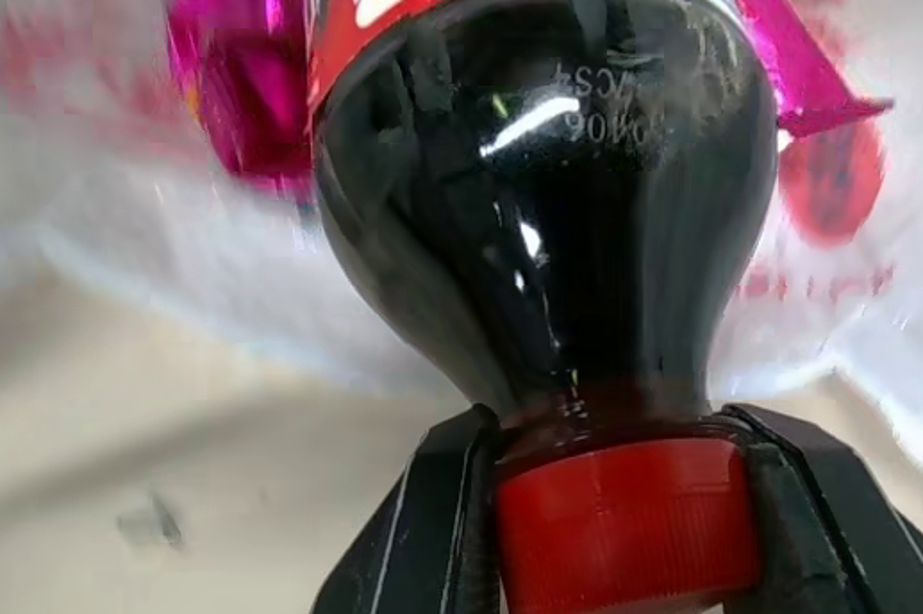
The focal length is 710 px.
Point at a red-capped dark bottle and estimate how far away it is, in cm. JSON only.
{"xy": [547, 125], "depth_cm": 7.6}
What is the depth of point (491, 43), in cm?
7.8
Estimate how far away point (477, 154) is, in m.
0.077
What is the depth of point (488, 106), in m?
0.077
